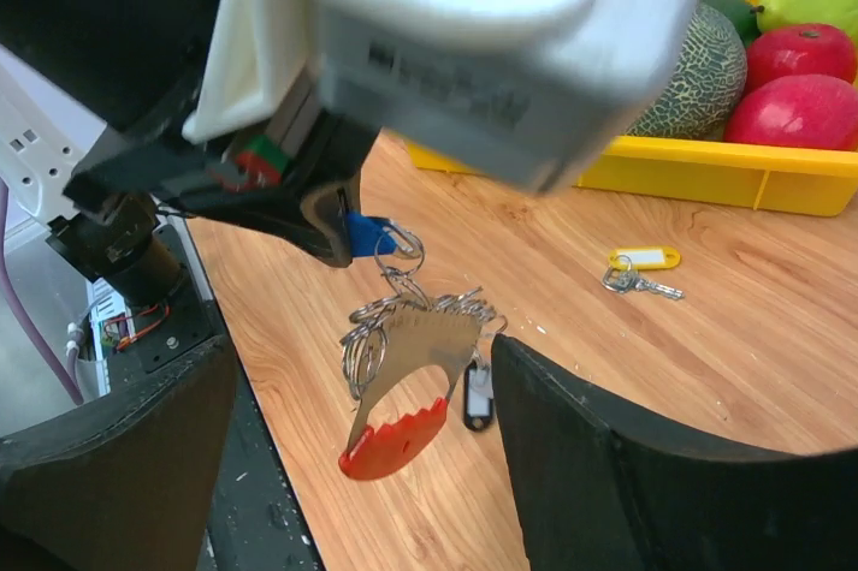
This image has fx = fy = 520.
[request] Relative to where the hand is now, is the black-headed key at (475,392) left or right? Answer in a sentence.
[reply] Relative to the gripper, the black-headed key at (475,392) is on the right.
[request] Tell me the sideways distance I'd have to cover to line up with the yellowish-headed key at (643,260). Answer in a sentence.
[reply] The lateral offset of the yellowish-headed key at (643,260) from the gripper fingertips is 0.21 m to the right.
[request] Please estimate how far the yellowish-headed key at (643,260) lies ahead of the gripper tips along its pointing axis. Answer in a sentence.
[reply] The forward offset of the yellowish-headed key at (643,260) from the gripper's fingertips along the gripper's pointing direction is 0.18 m.
[request] Tell me the along-axis distance from the gripper's tips to the black-headed key at (475,392). Answer in a sentence.
[reply] To be level with the black-headed key at (475,392), the gripper must still advance 0.09 m.
